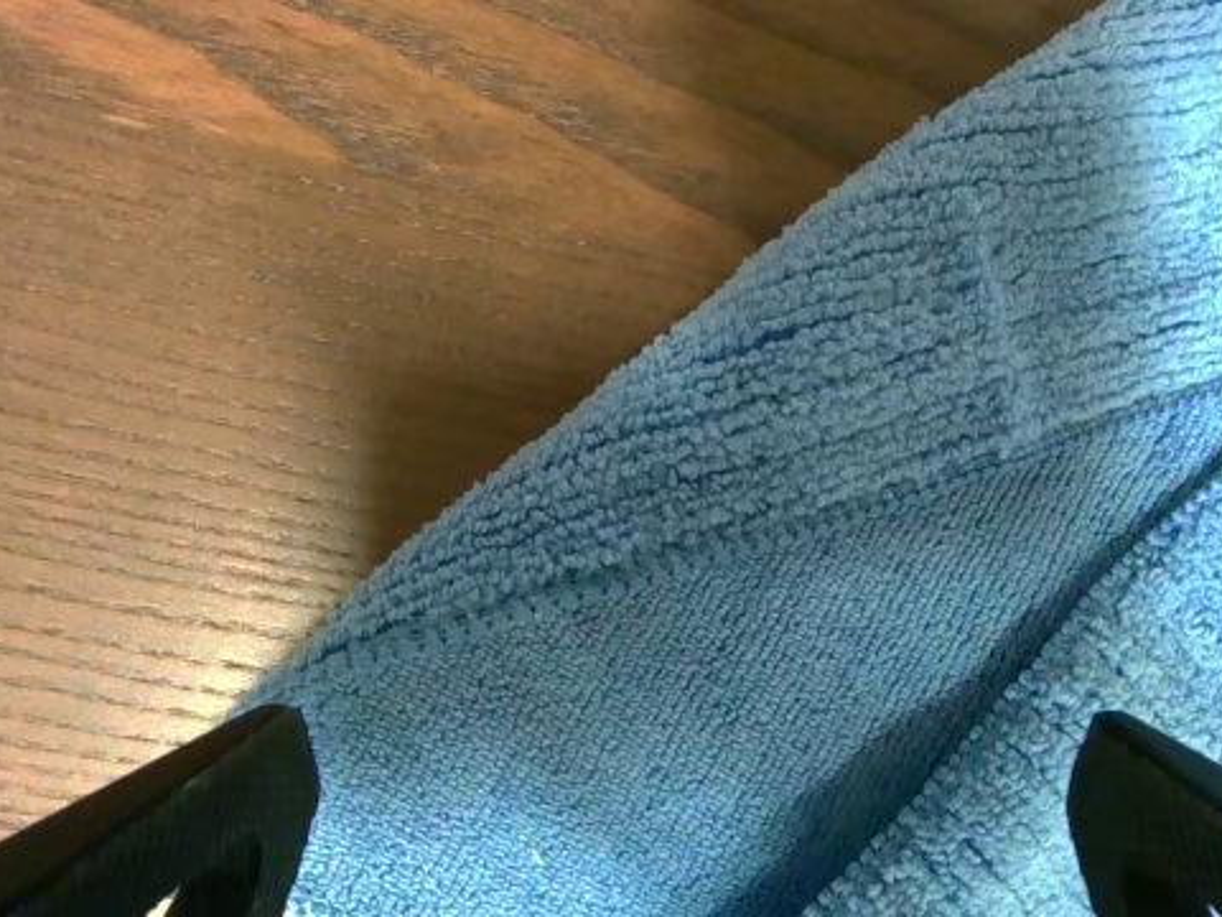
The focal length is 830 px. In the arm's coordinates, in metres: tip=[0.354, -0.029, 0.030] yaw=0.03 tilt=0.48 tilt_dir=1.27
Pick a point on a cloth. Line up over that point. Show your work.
Cloth: pixel (1039, 467)
Spot straight below the gripper: (643, 674)
Offset right in the picture ≈ 0.064 m
Offset up in the picture ≈ 0.033 m
Picture right, in the arm's axes = (cos(yaw), sin(yaw)) = (cos(0.03), sin(0.03)) = (1.000, 0.030)
Picture up, in the arm's axes = (-sin(yaw), cos(yaw)) = (-0.030, 1.000)
Move = offset right × picture right + offset up × picture up = 0.064 × (1.000, 0.030) + 0.033 × (-0.030, 1.000) = (0.063, 0.035) m
New position = tip + move = (0.354, -0.029) + (0.063, 0.035) = (0.417, 0.006) m
Length of the move = √(0.063² + 0.035²) = 0.072 m
Lined up already (within 0.02 m)? 0.072 ≥ 0.02, so no
